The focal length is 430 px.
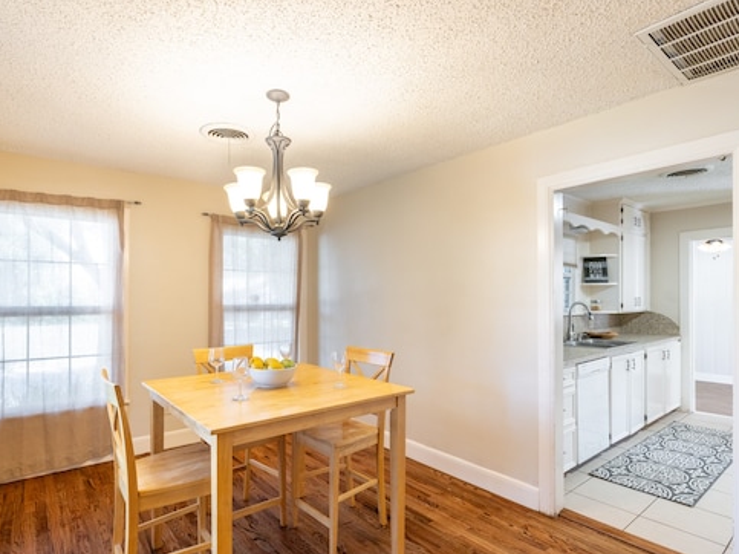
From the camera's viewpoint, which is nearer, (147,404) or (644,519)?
(644,519)

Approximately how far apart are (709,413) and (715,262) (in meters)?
3.00

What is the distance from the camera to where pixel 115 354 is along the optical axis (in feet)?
10.6

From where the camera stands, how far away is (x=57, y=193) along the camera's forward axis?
10.2ft

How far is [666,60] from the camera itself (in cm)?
199

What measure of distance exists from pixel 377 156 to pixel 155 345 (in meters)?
2.41

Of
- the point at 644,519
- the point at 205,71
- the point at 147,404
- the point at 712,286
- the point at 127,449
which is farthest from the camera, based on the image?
the point at 712,286

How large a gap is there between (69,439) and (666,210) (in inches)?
254

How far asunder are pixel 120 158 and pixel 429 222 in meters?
2.42

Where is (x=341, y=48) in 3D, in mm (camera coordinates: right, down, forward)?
(-122, -950, 1812)

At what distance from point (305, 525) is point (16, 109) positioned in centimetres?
288

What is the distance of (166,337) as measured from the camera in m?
3.57

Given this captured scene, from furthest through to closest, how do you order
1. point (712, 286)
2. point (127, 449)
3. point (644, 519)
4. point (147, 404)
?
point (712, 286), point (147, 404), point (644, 519), point (127, 449)

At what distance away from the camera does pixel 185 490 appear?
5.70 feet

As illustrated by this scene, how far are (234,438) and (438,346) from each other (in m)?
2.04

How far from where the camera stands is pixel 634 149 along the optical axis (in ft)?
7.87

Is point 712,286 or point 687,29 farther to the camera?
point 712,286

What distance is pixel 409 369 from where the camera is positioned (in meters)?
3.59

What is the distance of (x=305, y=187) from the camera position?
6.79 feet

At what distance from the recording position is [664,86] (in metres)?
2.24

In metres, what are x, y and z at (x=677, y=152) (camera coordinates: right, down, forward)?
(1.51, -0.61, 2.24)

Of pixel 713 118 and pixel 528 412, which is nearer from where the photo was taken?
pixel 713 118

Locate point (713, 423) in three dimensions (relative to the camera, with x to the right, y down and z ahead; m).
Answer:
(3.49, 1.50, 4.53)
